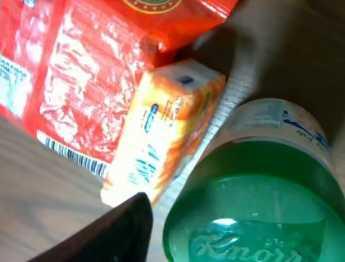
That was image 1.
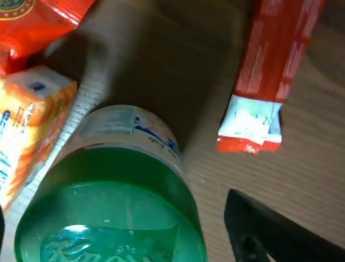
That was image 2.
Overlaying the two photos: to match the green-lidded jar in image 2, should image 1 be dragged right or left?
left

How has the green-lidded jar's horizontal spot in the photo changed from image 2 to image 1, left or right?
right

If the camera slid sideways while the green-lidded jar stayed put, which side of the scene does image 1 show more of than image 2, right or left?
left

